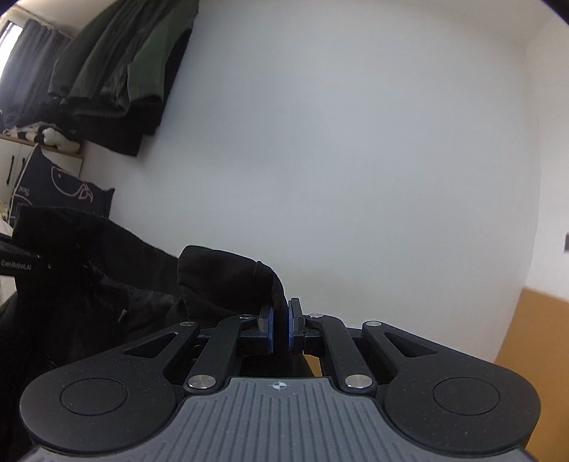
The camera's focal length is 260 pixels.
Compared with point (248, 229), is point (472, 415) farther from the camera? Write 1 for yes and 0 for no.

0

Compared with point (149, 174), is point (277, 216) farther from the camera? Write 1 for yes and 0 for no.

0

In this picture, how far from the camera is point (232, 183)? I need it in centimetres.

86.7 cm

Point (75, 191) is how far from the camera? I need it in centimetres.

84.6 cm

Need depth of point (220, 216) from the camera. I need it in centimetres.

88.4 cm

Measure point (277, 216) to point (75, 191), straight line. I need it in centimetres.

84.4 cm

